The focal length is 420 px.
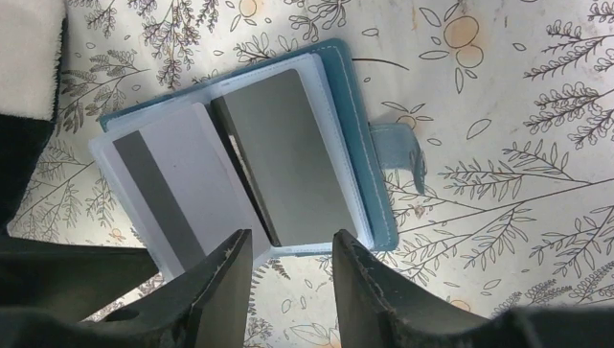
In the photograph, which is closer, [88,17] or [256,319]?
[88,17]

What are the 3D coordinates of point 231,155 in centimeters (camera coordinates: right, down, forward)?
(-3.8, -0.9, 20.9)

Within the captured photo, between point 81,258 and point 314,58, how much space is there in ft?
0.434

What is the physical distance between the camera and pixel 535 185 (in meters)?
0.173

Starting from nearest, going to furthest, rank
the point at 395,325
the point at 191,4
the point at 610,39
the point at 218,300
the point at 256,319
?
the point at 395,325 < the point at 218,300 < the point at 610,39 < the point at 191,4 < the point at 256,319

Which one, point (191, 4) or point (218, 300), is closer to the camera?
point (218, 300)

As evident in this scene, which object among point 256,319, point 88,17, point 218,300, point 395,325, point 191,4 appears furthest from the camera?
point 256,319

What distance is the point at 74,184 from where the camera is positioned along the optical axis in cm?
28.9

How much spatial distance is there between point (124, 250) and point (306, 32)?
0.423 ft

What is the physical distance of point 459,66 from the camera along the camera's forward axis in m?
0.168

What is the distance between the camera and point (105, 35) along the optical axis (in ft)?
0.752

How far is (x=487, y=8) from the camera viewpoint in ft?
0.514

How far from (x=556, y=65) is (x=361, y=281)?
0.119 meters

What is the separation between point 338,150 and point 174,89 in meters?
0.100

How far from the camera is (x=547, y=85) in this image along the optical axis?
158 millimetres

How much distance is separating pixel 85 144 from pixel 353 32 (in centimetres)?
19.4

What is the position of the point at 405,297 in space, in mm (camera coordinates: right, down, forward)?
(20, 25, 84)

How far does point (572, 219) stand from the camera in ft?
0.564

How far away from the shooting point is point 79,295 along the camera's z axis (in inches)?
7.25

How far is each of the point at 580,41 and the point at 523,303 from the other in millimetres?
116

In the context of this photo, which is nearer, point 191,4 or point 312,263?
point 191,4

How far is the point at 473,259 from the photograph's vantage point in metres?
0.195

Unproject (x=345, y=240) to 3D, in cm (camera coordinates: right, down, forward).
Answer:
(1.2, 2.0, 12.8)
